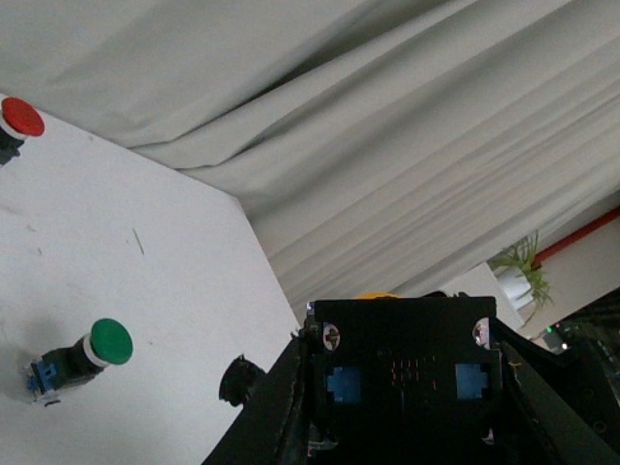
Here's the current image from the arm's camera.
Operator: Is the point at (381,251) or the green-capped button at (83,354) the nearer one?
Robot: The green-capped button at (83,354)
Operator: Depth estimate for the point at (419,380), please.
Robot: 8.3 cm
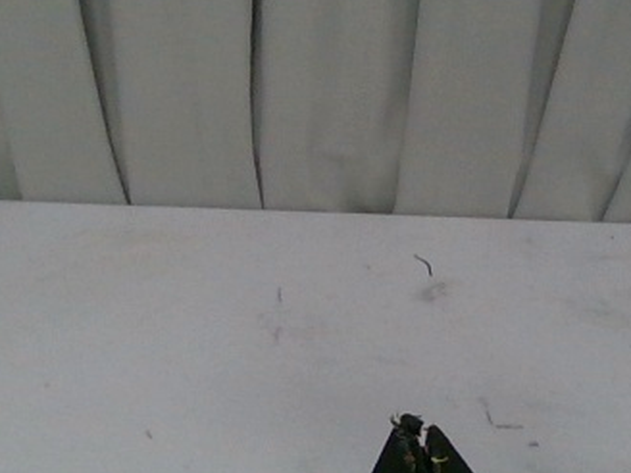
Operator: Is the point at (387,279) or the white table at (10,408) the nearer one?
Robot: The white table at (10,408)
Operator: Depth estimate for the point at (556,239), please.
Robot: 67.8 cm
